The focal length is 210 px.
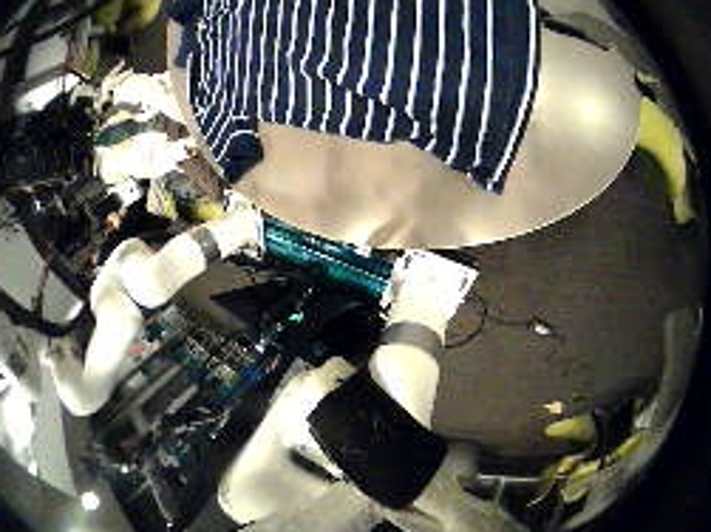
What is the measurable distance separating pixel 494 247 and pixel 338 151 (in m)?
0.985

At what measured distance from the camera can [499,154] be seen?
198 millimetres

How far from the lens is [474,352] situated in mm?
1324

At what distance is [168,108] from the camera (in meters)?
0.477

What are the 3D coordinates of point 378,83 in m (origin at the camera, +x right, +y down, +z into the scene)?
(0.035, -0.208, 0.198)

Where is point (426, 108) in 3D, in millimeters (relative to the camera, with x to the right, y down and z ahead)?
(85, -169, 198)

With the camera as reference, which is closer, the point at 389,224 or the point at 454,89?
the point at 454,89

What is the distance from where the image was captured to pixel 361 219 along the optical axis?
0.314m

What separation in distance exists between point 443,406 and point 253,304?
2106 millimetres

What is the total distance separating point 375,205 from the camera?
29.4 centimetres

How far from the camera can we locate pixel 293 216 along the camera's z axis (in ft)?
1.183

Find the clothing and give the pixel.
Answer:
[366,38]

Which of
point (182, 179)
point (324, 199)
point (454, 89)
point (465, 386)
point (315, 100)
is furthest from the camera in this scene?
point (465, 386)

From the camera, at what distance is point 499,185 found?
8.35 inches

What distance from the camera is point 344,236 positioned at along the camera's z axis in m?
0.342

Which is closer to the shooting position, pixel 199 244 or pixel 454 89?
pixel 454 89

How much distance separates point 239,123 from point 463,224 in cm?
38.4

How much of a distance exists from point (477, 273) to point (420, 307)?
0.117 meters
